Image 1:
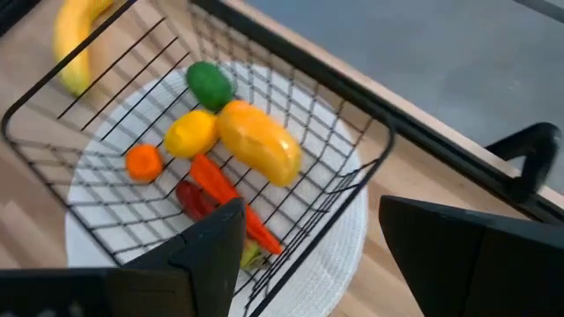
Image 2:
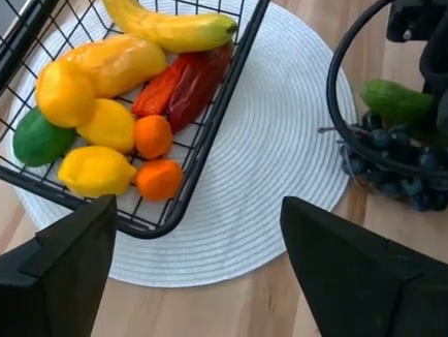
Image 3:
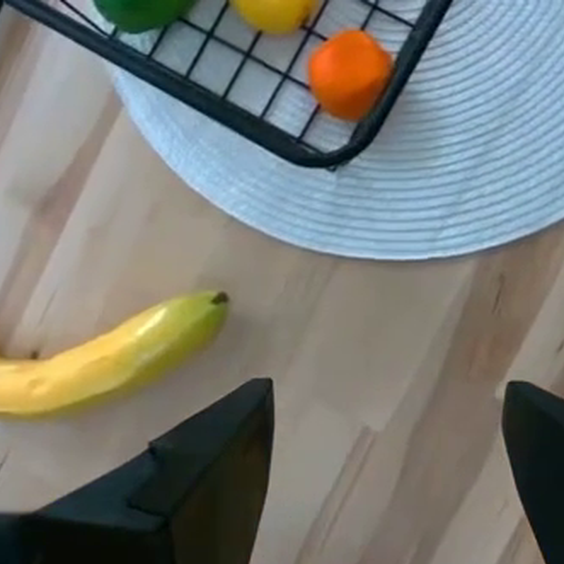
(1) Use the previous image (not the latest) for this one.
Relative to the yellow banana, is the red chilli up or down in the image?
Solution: down
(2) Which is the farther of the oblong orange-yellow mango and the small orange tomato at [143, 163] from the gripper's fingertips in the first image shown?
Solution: small orange tomato
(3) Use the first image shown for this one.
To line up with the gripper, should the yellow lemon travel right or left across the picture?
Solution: right
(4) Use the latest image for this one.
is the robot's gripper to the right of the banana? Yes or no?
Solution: yes
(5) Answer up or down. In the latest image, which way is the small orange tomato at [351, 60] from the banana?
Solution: up
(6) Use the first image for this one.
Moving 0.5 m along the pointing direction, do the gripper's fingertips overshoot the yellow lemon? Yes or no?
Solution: yes
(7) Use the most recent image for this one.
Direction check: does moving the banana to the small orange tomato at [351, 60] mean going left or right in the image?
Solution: right
